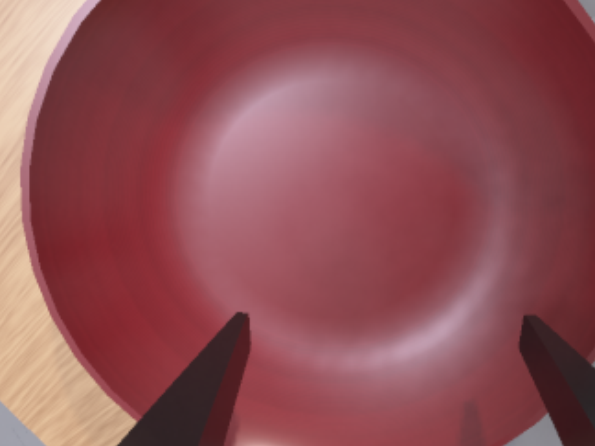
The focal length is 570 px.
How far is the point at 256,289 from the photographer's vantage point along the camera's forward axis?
0.591ft

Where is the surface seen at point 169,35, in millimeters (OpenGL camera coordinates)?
(-35, 51, -148)

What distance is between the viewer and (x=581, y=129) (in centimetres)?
13.7

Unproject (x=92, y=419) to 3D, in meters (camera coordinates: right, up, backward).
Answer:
(-0.083, -0.077, -0.210)

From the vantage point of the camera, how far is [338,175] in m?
0.17

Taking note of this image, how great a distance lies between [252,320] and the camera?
18.4 cm

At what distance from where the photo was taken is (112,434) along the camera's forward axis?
0.21m

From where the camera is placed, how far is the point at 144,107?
0.16 metres

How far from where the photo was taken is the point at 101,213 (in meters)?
0.17

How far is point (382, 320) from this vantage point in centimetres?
17.8

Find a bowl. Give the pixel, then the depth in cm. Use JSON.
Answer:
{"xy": [335, 180], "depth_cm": 16.7}
